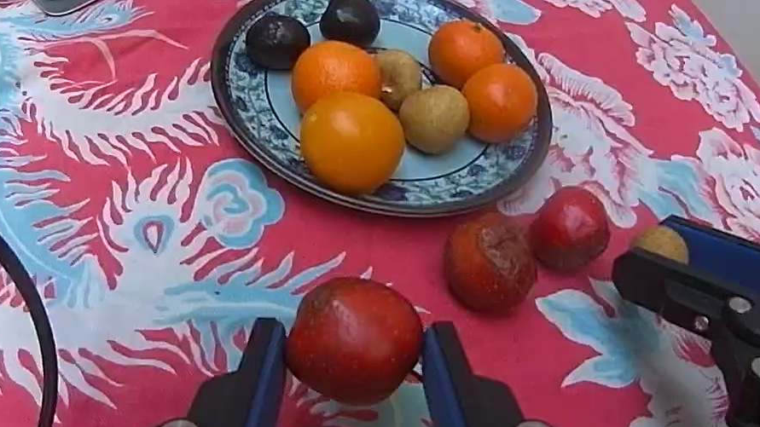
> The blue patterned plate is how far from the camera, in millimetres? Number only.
200
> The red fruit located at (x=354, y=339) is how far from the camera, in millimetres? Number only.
110
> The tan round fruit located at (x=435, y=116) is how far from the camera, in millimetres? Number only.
191
